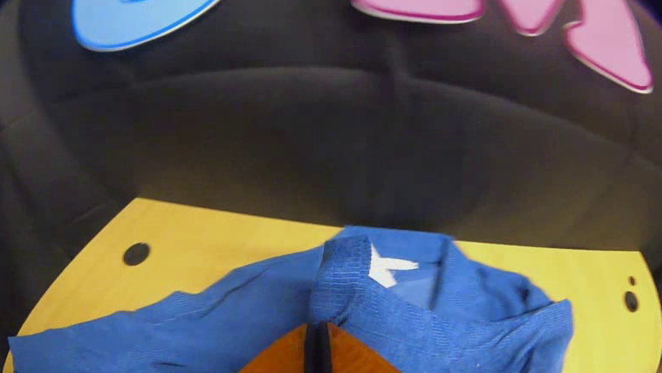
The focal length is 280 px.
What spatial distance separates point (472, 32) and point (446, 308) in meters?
0.337

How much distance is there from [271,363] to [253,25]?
311mm

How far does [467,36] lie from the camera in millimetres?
199

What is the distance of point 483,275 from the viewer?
0.317m

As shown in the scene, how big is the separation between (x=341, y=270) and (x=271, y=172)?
0.776 ft

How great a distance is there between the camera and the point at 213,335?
0.793 feet

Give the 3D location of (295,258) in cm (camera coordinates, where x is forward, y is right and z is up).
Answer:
(36.2, -4.7, -11.1)

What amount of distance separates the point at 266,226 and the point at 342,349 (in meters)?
0.344

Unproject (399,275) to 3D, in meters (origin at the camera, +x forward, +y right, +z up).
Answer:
(0.336, 0.091, -0.130)

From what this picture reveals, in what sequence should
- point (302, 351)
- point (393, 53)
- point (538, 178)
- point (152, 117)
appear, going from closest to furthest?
point (302, 351)
point (393, 53)
point (538, 178)
point (152, 117)

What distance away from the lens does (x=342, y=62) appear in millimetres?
249

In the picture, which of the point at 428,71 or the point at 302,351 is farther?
the point at 428,71

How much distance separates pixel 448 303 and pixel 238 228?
13.21 inches

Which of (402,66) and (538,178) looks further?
(538,178)

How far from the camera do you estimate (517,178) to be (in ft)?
0.952

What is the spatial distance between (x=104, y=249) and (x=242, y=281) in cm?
29.1

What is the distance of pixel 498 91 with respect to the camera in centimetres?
22.7

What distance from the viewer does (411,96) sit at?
26.0 centimetres

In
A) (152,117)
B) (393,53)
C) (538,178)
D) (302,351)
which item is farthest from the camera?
(152,117)

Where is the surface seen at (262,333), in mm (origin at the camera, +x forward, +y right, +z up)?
(254, -73, -180)

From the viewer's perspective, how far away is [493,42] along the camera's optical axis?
0.635 ft

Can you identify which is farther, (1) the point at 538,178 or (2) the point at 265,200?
(2) the point at 265,200

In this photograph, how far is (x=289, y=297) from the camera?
304mm
